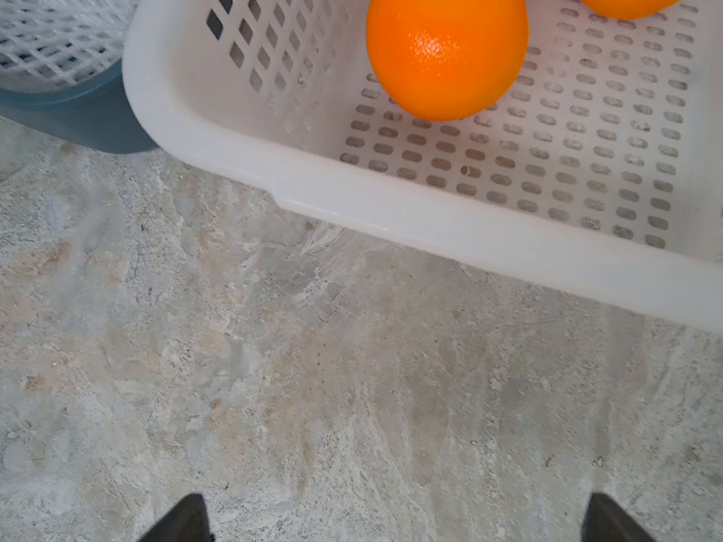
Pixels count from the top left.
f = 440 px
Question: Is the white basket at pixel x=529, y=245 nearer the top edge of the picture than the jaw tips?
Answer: yes

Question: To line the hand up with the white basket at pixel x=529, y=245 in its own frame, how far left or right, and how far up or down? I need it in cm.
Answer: right 3.8 / up 3.7

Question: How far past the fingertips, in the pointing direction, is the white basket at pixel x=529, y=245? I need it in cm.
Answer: 4.9

